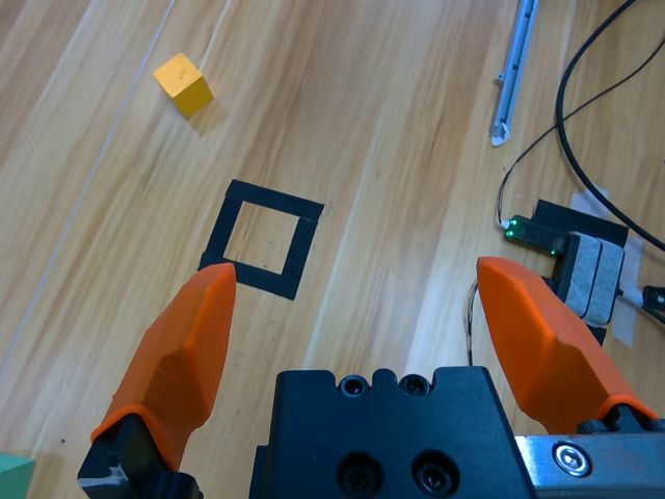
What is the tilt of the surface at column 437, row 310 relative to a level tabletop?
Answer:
0°
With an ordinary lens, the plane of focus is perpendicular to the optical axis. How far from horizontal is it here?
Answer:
14°
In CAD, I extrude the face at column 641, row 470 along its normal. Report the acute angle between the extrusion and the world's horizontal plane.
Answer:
52°
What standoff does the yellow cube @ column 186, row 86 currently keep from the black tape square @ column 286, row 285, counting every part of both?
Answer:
8.9 centimetres
